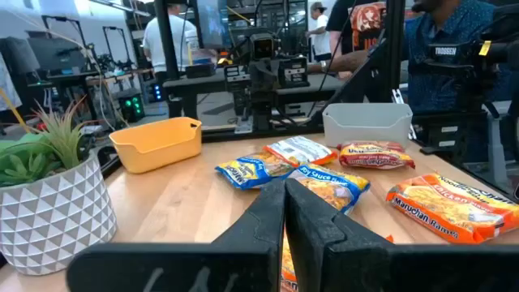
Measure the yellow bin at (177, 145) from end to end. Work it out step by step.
True size: about 18.5 cm
Edges: (119, 154), (200, 133)
Size in the image = sqrt((200 - 119)^2 + (154 - 133)^2) = 84 px
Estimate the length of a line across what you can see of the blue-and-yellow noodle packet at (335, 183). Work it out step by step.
True size: about 9.4 cm
Edges: (306, 164), (358, 198)
Size in the image = sqrt((358 - 306)^2 + (198 - 164)^2) = 62 px
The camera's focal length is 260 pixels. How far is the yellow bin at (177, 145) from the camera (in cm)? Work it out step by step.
Depth = focal length * true size / size in the image = 260 * 18.5 / 84 = 57.3 cm
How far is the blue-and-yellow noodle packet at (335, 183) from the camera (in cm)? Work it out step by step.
Depth = focal length * true size / size in the image = 260 * 9.4 / 62 = 39.4 cm
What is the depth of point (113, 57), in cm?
483.1
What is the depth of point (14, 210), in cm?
28.6
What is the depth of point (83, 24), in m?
4.587
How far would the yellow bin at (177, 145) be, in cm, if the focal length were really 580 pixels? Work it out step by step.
Depth = focal length * true size / size in the image = 580 * 18.5 / 84 = 127.7 cm
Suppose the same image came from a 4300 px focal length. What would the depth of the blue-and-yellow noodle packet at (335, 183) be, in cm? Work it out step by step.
Depth = focal length * true size / size in the image = 4300 * 9.4 / 62 = 651.9 cm
